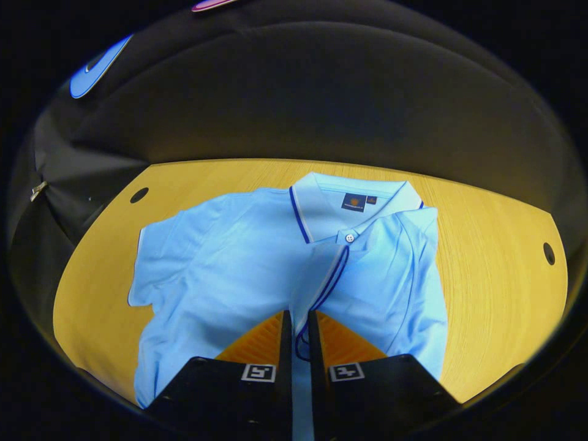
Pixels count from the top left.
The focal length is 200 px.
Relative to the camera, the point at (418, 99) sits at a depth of 0.146m.
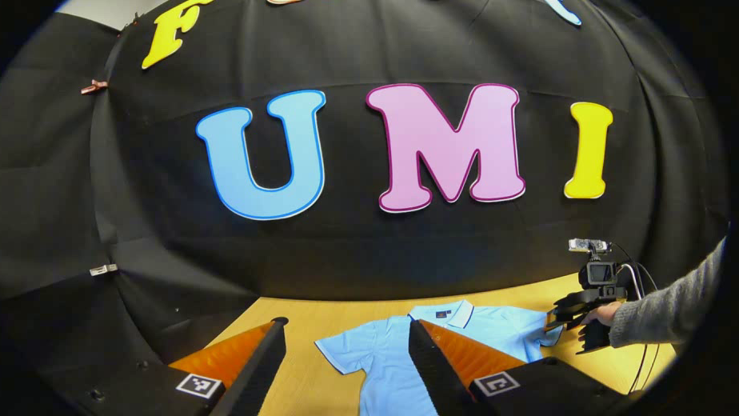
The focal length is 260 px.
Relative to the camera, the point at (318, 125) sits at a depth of 0.527m.
